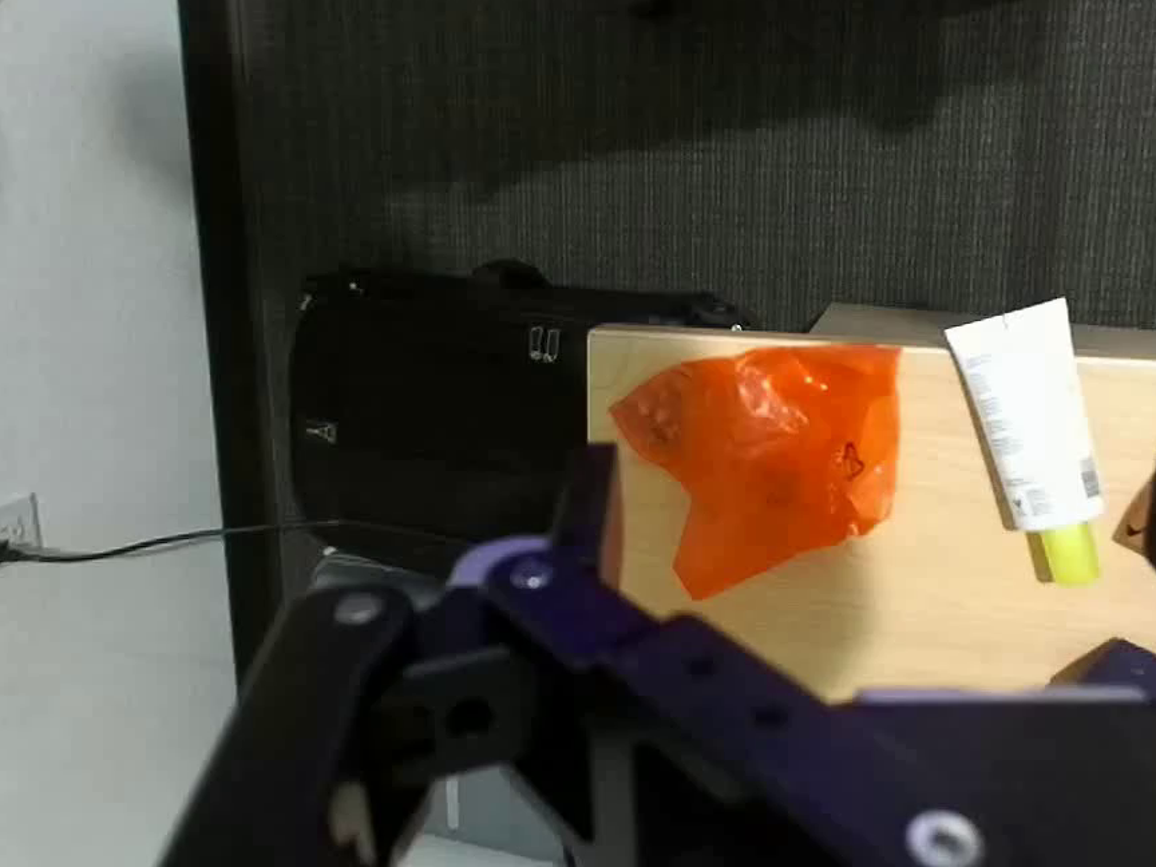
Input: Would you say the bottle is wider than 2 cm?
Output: Yes.
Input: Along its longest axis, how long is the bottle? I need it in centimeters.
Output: Approx. 12.6 cm.
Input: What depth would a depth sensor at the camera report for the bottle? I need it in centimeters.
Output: Approx. 43.8 cm.
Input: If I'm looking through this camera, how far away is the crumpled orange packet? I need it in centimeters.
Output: Approx. 46.6 cm.
